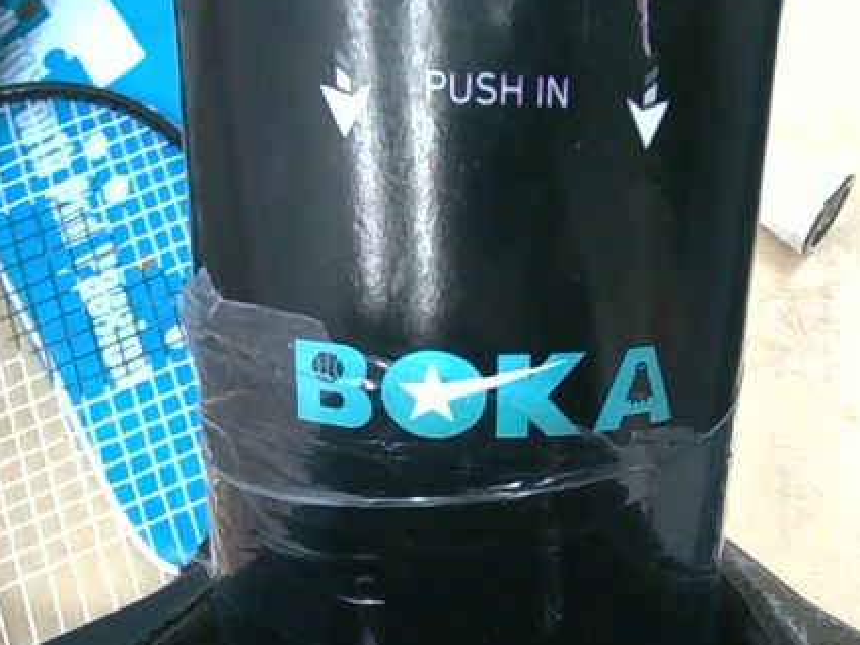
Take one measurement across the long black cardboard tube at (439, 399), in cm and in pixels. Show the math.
Real span ≈ 5.4 cm
Edges: (203, 399), (735, 399)
Apparent span = 735 − 203 = 532 px
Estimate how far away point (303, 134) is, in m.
0.070
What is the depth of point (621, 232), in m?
0.075
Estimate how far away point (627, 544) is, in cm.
8.6
